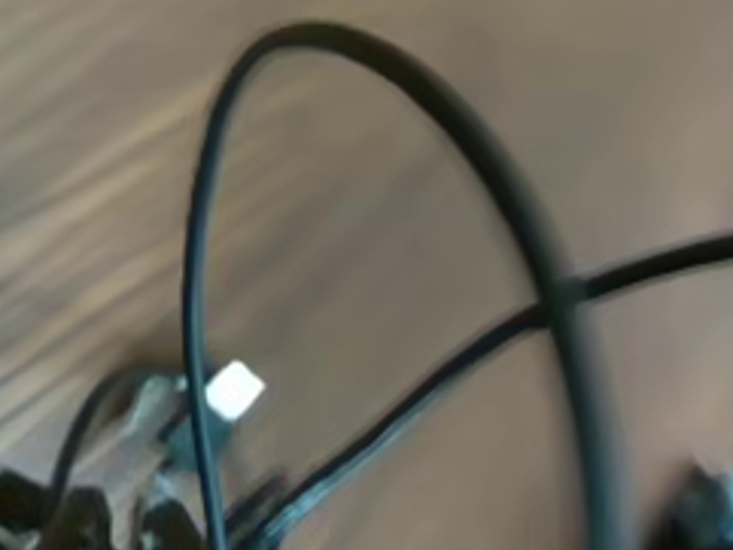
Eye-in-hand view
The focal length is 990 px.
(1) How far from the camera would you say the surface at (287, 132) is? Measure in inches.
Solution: 11.7in from the camera.
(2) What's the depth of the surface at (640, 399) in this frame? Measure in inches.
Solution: 21.3in.
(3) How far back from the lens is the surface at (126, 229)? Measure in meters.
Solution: 0.253m from the camera.
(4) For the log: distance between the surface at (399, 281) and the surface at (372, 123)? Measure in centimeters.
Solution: Around 5.9cm, point to point.
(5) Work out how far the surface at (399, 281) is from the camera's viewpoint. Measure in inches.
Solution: About 14.1in.
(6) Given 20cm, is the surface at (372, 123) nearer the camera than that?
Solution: No.
